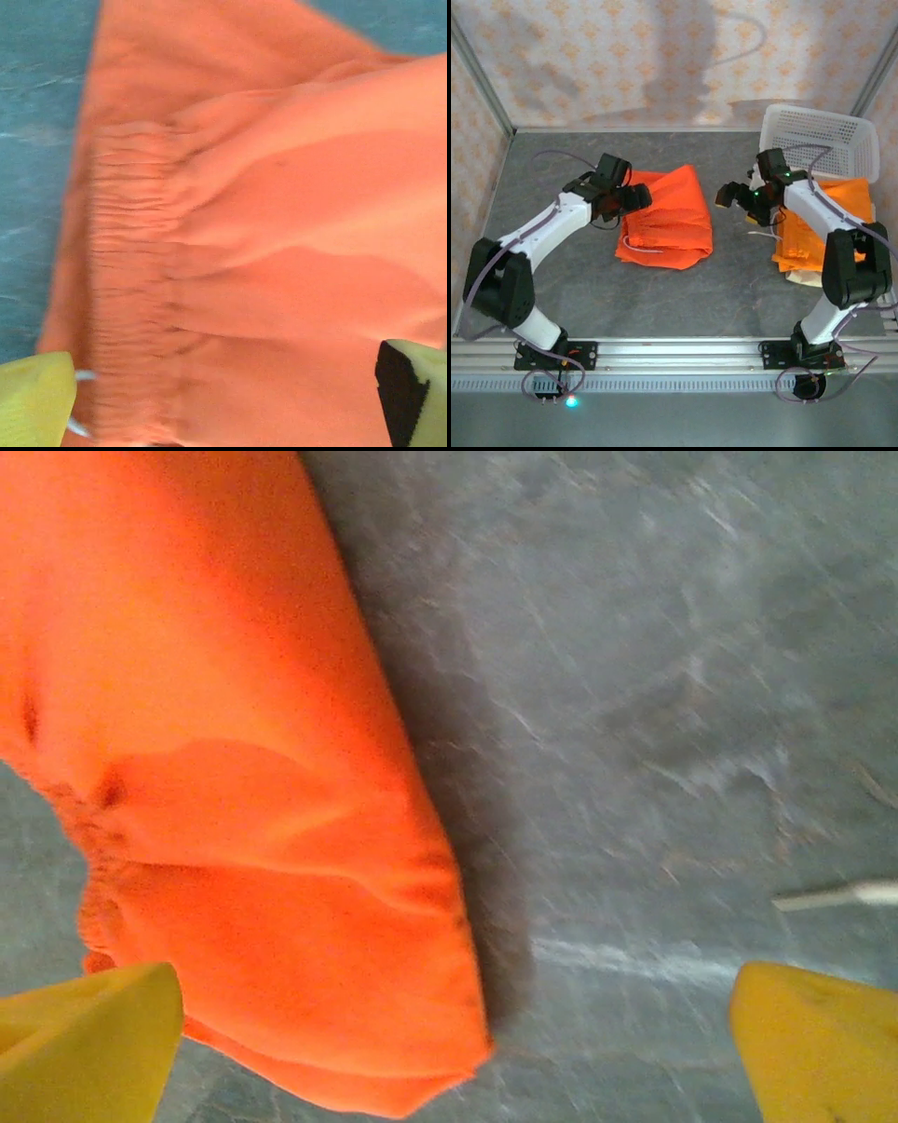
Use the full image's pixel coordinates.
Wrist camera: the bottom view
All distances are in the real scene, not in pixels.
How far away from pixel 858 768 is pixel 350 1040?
18.1cm

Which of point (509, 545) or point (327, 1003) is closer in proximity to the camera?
point (509, 545)

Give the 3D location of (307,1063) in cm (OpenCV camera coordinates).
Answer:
(-5.7, 10.9, 21.0)

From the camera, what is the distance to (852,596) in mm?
126

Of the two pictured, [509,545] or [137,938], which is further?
[137,938]

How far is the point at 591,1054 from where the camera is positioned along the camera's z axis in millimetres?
197

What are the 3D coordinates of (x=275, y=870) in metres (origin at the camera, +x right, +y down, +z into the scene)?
(-0.067, 0.033, 0.204)

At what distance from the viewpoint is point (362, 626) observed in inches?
7.25

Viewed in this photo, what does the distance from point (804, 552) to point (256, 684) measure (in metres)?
0.15

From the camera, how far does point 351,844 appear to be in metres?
0.18

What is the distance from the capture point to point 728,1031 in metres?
0.17

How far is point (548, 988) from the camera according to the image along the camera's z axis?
0.20 meters

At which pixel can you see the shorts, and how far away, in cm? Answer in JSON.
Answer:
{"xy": [252, 843], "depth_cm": 20.1}

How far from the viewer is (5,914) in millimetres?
504

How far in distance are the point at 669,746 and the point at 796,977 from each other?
0.09 meters

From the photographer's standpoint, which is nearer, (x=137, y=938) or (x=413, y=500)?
(x=413, y=500)

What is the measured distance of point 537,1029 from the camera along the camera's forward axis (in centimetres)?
20.6

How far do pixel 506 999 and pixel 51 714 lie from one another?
225 mm
